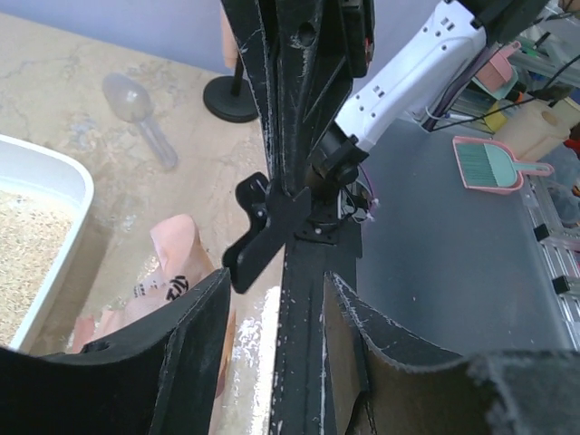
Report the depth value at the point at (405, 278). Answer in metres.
~0.562 m
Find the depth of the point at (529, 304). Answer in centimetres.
~60.6 cm
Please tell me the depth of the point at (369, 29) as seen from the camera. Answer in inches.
~7.2 in
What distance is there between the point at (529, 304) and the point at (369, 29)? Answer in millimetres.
~612 mm
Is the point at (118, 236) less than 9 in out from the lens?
No
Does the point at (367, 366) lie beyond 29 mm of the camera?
Yes
